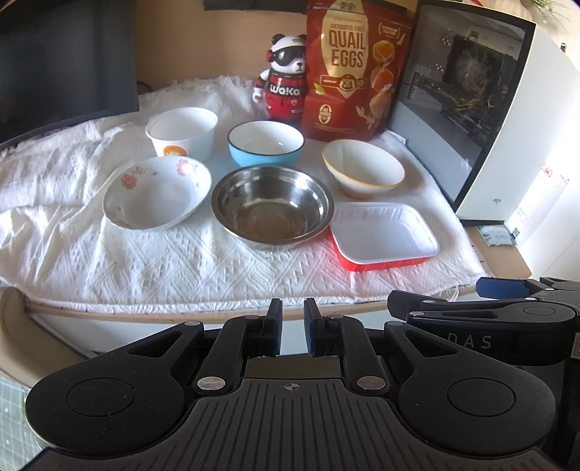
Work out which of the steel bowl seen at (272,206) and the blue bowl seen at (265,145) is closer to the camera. The steel bowl is nearer.
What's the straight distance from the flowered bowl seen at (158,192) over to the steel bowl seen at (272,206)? Best guess: 0.204 m.
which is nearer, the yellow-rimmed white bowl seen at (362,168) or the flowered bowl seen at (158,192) The flowered bowl is closer to the camera.
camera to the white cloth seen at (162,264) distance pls 0.344 m from the camera.
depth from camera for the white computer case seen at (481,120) 0.356 m from the camera.
